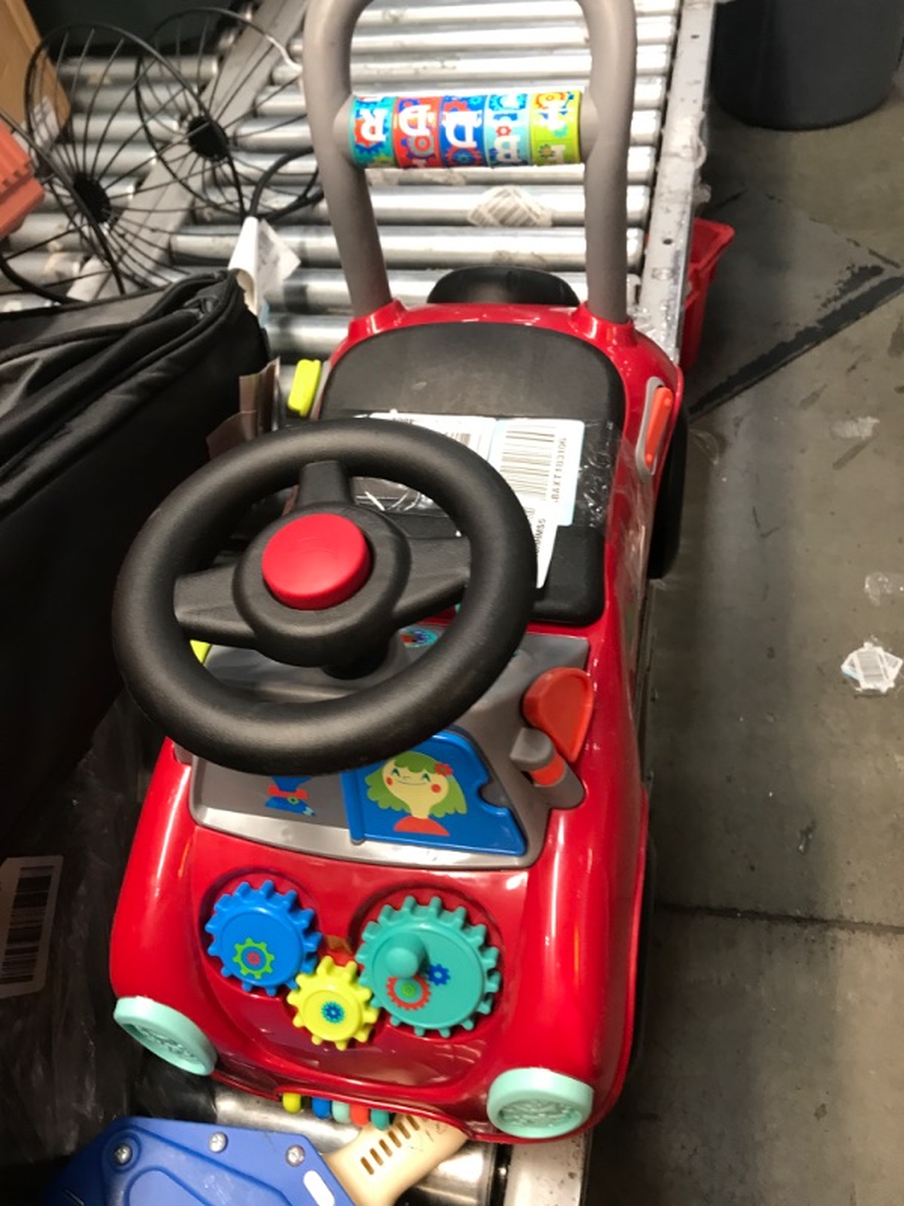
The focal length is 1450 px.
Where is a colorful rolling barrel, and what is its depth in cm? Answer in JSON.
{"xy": [467, 128], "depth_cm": 85.1}
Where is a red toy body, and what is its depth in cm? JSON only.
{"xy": [522, 908], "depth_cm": 73.4}
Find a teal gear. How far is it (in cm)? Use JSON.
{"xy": [428, 967], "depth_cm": 73.4}
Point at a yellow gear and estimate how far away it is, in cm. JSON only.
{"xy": [333, 1004], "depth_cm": 75.1}
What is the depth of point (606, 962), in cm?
73.0
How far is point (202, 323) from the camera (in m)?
0.922
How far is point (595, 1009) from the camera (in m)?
0.721
